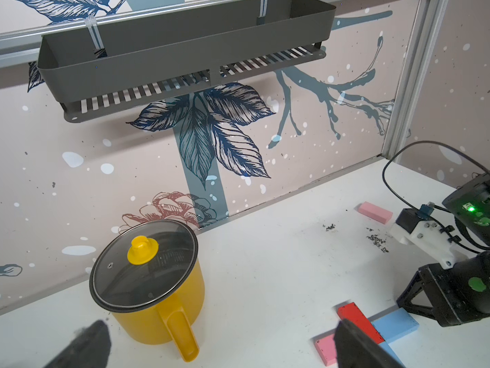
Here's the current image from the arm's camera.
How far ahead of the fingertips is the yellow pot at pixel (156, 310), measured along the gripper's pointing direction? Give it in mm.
I'd say 152 mm.
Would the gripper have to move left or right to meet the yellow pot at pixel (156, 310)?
Left, I think.
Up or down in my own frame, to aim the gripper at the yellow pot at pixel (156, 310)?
Move the gripper down.
